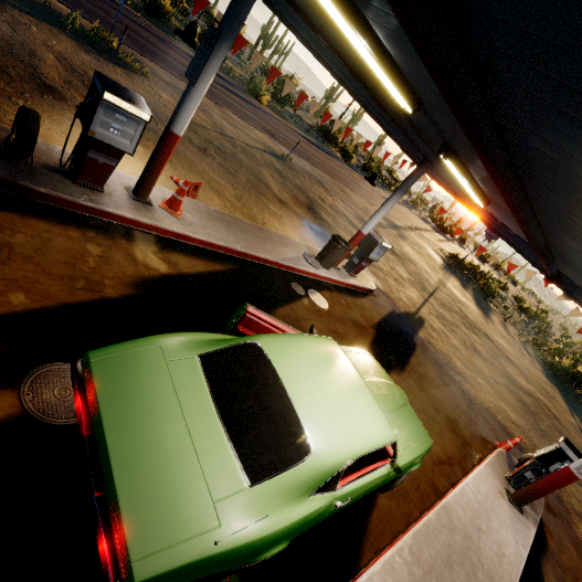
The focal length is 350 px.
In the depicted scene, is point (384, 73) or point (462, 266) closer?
point (384, 73)

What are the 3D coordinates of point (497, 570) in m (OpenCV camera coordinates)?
(3.22, 4.36, 5.31)

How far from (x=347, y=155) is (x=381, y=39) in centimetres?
3487

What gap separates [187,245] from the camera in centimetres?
678

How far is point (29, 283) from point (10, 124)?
3.69 metres

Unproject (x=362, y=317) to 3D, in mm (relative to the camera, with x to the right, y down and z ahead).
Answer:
(2074, 784, 10150)

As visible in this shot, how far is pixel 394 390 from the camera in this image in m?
5.71

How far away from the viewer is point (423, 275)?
822 inches

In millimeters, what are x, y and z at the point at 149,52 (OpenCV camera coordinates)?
(-5847, -9842, 15103)

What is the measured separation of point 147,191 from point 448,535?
7460 millimetres

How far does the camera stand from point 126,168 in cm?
738

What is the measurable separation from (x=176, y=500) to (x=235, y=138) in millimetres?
14404

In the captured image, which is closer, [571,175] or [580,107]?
[580,107]

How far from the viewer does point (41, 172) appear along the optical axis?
17.2 ft

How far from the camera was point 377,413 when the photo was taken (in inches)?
151

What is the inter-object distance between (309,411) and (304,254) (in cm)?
717

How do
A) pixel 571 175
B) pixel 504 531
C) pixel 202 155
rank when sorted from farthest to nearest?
pixel 202 155, pixel 504 531, pixel 571 175

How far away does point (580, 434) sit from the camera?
18.0m

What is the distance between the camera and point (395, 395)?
219 inches

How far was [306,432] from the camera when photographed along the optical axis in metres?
2.96

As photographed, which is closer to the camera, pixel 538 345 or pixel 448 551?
pixel 448 551

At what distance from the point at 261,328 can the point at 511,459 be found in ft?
27.8

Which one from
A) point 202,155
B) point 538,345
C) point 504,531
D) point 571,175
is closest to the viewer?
point 571,175
